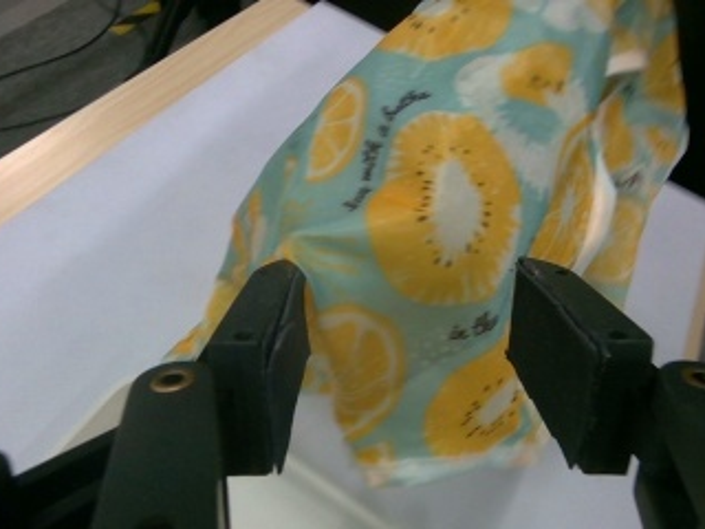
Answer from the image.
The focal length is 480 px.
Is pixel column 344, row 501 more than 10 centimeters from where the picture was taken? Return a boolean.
True
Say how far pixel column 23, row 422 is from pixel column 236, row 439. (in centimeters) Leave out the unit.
29.8
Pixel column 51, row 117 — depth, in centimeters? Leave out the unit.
122.6
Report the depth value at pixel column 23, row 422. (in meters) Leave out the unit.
0.297
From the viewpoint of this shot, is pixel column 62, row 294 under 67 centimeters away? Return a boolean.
True
